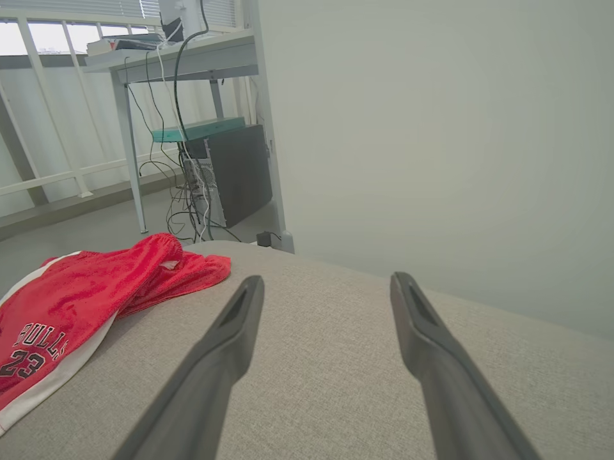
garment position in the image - x=67, y=319
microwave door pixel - no microwave door in this image
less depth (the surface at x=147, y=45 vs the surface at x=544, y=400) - the surface at x=544, y=400
